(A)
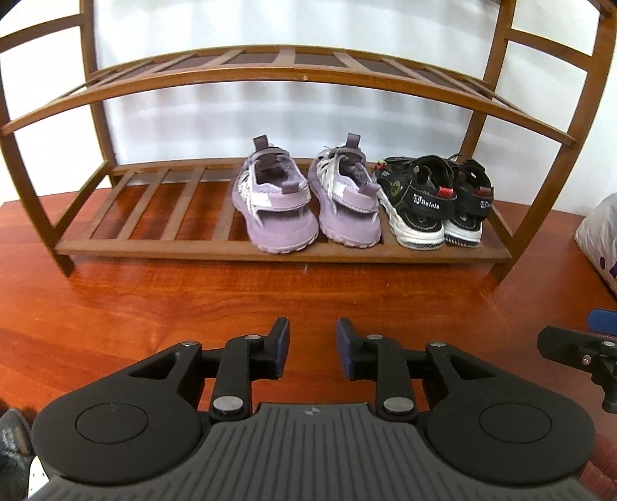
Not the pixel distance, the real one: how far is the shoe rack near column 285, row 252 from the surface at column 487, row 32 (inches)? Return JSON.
{"value_in": 19.1}
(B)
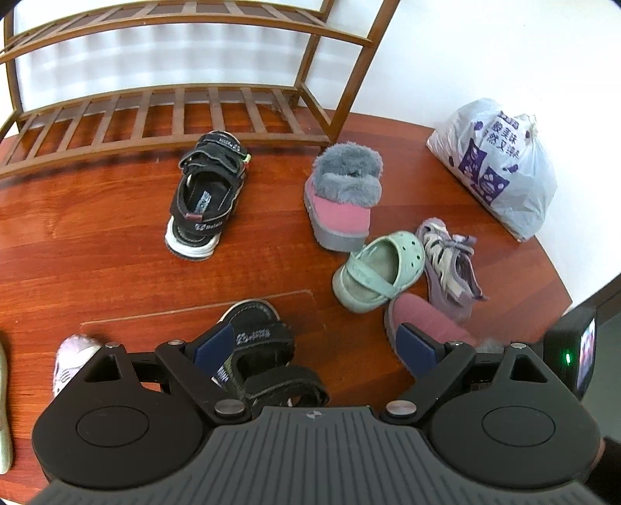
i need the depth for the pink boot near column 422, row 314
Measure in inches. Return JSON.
{"value_in": 13.0}
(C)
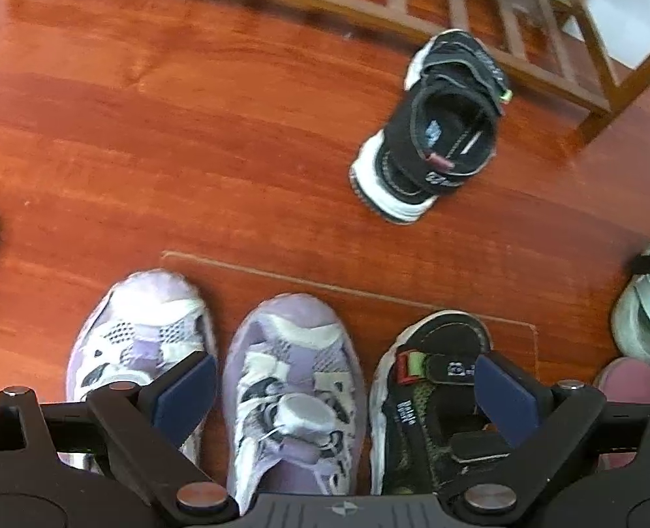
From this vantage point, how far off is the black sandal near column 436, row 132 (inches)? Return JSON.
{"value_in": 13.4}
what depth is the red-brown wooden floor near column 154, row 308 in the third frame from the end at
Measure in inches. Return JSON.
{"value_in": 12.4}
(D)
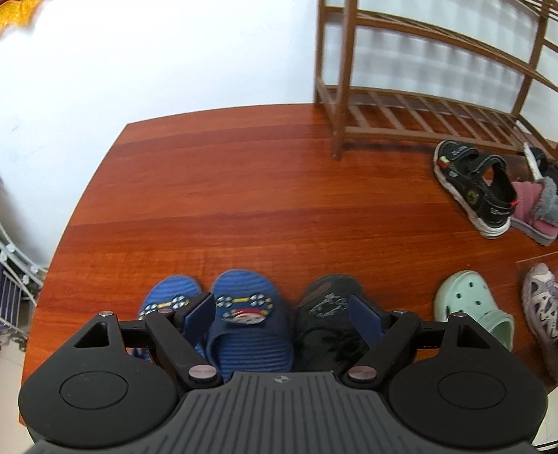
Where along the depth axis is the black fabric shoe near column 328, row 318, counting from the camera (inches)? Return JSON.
{"value_in": 9.7}
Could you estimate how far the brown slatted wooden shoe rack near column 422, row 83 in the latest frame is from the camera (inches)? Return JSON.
{"value_in": 22.0}
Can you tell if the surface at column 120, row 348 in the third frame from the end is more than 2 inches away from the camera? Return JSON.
{"value": true}
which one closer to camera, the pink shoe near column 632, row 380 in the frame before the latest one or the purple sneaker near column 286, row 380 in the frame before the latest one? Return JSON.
{"value": "purple sneaker"}
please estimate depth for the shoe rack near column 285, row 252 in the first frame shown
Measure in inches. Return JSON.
{"value_in": 12.7}
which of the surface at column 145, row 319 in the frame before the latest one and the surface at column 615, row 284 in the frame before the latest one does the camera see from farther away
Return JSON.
{"value": "surface at column 615, row 284 in the frame before the latest one"}
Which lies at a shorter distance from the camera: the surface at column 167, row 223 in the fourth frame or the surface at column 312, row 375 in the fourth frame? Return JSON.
{"value": "surface at column 312, row 375 in the fourth frame"}
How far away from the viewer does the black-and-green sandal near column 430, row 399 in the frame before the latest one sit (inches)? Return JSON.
{"value_in": 10.9}
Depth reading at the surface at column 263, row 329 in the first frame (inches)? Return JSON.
{"value_in": 12.4}
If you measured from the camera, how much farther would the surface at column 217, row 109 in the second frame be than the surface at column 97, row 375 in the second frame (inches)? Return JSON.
{"value_in": 15.8}
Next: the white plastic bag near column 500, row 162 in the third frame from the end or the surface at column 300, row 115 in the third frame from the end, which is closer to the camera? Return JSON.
{"value": "white plastic bag near column 500, row 162 in the third frame from the end"}
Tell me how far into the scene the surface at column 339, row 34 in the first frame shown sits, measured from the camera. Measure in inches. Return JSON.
{"value_in": 13.2}
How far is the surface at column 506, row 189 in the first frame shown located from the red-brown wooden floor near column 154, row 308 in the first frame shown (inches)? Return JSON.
{"value_in": 28.1}
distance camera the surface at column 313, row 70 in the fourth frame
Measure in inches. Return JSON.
{"value_in": 21.6}
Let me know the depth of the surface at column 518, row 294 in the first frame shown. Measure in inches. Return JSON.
{"value_in": 15.1}
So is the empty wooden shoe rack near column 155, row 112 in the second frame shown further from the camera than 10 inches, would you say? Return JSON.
{"value": true}
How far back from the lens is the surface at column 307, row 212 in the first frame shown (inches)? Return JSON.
{"value_in": 12.7}
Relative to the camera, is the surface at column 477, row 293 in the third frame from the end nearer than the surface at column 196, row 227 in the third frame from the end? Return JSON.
{"value": false}
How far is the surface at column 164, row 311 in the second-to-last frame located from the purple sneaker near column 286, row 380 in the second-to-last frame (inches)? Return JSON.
{"value_in": 3.1}
